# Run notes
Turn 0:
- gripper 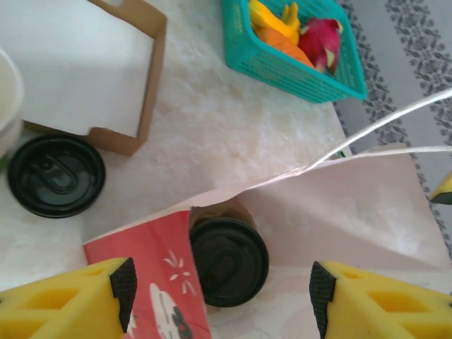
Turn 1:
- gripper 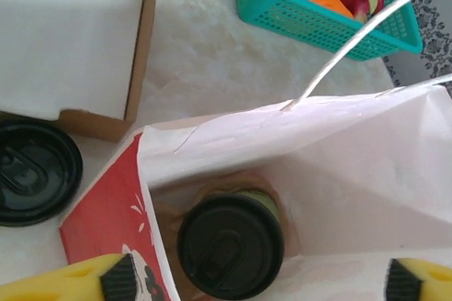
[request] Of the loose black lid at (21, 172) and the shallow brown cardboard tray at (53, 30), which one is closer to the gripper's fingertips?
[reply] loose black lid
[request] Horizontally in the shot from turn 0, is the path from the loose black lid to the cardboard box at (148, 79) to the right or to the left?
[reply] right
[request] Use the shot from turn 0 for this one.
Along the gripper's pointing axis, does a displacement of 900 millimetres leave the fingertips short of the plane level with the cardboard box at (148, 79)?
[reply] No.
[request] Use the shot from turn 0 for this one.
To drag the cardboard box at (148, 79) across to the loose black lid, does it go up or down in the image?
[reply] down
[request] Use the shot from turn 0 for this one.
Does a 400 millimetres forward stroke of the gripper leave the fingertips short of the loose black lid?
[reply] No.
